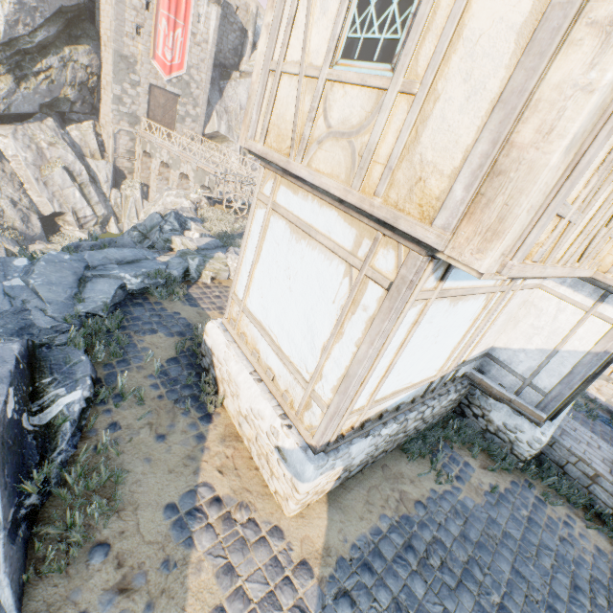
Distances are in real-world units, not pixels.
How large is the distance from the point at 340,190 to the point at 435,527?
521cm

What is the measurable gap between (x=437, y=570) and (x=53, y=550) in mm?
4694

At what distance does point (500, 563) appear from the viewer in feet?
15.2

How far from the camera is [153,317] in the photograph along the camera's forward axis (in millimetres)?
6844

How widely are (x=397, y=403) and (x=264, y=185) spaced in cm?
398

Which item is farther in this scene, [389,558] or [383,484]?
[383,484]

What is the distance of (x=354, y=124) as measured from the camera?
2.99 metres

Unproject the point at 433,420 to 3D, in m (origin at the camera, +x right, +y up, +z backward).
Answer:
(2.75, -2.48, -6.64)

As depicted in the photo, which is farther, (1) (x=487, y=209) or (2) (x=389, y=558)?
(2) (x=389, y=558)

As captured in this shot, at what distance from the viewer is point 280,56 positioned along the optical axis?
3721mm

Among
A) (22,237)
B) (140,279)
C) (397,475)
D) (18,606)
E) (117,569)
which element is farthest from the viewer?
(22,237)

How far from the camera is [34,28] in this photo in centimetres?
2047

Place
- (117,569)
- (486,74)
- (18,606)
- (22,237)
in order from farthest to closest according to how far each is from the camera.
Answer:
(22,237)
(117,569)
(18,606)
(486,74)

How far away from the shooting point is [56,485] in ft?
11.9

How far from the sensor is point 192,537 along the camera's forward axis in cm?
367

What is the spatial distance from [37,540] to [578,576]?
7.57 meters

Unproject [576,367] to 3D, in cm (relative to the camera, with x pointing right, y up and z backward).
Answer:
(509, -115, -579)

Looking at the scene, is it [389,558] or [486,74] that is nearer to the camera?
[486,74]

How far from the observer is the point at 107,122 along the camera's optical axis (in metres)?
26.7

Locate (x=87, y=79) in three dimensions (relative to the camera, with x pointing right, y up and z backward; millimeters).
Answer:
(-17773, 18474, -24891)

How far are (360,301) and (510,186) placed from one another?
5.48ft

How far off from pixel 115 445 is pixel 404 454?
4867mm

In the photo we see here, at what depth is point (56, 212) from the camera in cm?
2383
